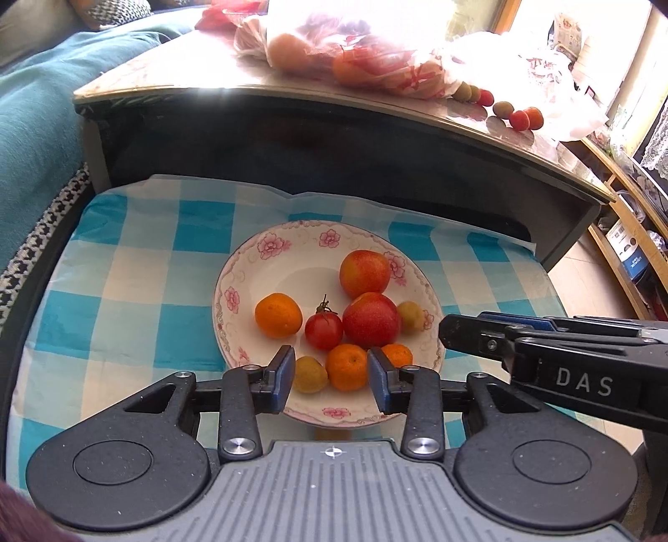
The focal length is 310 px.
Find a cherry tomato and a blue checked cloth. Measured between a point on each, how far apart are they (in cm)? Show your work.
Cherry tomato: at (323, 330), depth ≈ 22.7 cm
Blue checked cloth: at (124, 317), depth ≈ 21.2 cm
Gap in the image plane ≈ 16.3 cm
Depth gap = 22.7 − 21.2 = 1.5 cm
Distance = √(gap in the image plane² + depth gap²) = √(16.3² + 1.5²) = 16.4 cm
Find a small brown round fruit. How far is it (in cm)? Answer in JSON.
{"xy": [502, 110], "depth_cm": 30.8}
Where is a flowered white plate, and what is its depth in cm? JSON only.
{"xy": [293, 258], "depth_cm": 27.8}
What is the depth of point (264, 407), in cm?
10.2
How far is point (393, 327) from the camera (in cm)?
22.7
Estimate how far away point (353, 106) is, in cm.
21.3
